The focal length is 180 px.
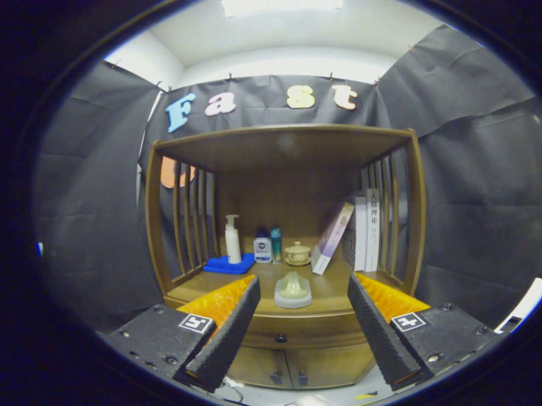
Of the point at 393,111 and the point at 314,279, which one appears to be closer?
the point at 314,279

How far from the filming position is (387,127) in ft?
3.15

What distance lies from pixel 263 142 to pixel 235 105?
959 millimetres

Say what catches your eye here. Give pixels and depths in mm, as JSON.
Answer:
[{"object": "slim teal bottle", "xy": [276, 246], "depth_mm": 598}, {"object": "cream lidded ceramic cup", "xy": [298, 254], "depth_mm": 537}, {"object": "folded blue cloth", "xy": [225, 267], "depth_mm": 507}, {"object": "tabletop", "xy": [327, 290], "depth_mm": 357}, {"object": "white pump bottle", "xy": [232, 239], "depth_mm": 574}, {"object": "purple-tinted cover", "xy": [332, 236], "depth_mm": 448}]

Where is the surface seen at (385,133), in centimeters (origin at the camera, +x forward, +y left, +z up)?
(26.7, -20.8, 15.5)

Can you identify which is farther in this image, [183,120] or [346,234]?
[183,120]

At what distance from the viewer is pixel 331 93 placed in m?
1.03

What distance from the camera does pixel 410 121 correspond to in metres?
0.74

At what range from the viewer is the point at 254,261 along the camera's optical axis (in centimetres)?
59.7

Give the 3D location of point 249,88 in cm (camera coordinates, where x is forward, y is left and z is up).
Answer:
(105.6, 20.3, 94.0)

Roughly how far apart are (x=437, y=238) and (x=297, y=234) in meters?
0.72

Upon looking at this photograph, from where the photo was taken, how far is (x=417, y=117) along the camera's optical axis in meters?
0.67

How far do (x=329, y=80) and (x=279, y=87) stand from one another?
1.345 feet

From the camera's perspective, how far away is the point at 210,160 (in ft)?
1.58

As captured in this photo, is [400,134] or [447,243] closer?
[400,134]

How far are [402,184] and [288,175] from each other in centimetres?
72.6

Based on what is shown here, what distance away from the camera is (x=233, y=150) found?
1.323ft

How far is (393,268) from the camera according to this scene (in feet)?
1.07
